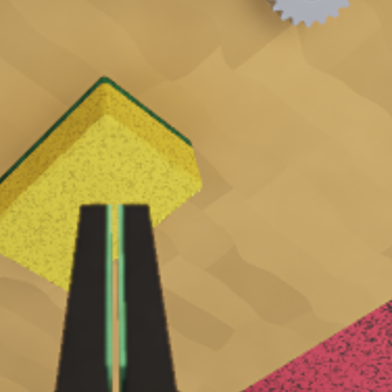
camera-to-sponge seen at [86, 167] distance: 278 millimeters
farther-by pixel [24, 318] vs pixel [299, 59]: 92 millimeters
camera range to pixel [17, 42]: 272 millimeters
